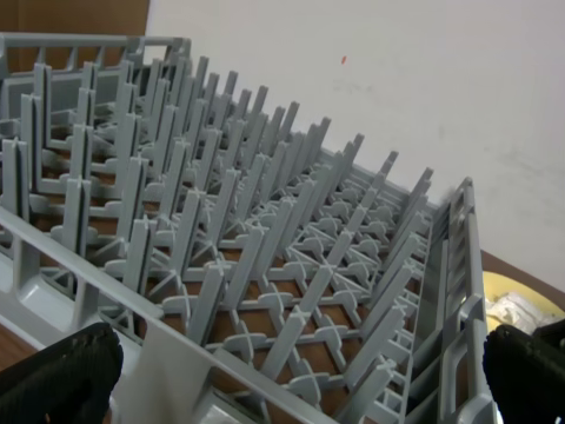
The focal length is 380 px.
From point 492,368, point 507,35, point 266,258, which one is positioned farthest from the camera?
point 507,35

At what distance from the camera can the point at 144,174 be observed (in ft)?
0.94

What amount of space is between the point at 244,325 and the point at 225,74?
19.15 inches

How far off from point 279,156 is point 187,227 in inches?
7.62

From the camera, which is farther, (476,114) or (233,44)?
(233,44)

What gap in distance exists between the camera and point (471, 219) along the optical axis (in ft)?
1.30

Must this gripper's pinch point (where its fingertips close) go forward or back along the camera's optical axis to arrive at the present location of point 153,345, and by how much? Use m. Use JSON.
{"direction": "forward", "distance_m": 0.078}

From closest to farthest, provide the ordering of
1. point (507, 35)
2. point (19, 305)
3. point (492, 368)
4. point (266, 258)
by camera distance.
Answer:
point (492, 368), point (19, 305), point (266, 258), point (507, 35)

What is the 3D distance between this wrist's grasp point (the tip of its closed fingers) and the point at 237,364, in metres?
0.08

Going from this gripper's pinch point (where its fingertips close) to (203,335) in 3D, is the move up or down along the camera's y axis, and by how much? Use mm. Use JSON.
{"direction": "down", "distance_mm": 45}

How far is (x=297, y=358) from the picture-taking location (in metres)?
0.28

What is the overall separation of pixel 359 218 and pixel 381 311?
6.50 inches

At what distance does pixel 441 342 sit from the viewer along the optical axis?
0.29 m

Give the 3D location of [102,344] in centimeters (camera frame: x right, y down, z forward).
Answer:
(-4.2, 3.1, 9.0)

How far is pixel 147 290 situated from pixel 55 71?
0.961 ft

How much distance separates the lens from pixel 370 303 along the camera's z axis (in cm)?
36.0

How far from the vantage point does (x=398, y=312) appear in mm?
244

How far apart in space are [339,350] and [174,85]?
43.6 cm

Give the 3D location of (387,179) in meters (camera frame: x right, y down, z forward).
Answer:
(0.167, -0.051, 0.601)

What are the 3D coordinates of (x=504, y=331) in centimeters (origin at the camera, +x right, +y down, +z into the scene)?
(5.2, 2.8, 8.6)

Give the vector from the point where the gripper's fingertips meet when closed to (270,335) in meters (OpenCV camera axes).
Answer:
(-0.012, 0.061, 0.201)

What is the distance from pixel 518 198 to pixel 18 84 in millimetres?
634

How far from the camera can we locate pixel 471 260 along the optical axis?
0.32 meters

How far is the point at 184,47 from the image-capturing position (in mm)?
611

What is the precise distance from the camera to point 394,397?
0.28 meters

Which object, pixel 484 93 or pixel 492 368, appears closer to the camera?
pixel 492 368

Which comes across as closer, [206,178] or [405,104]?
[206,178]
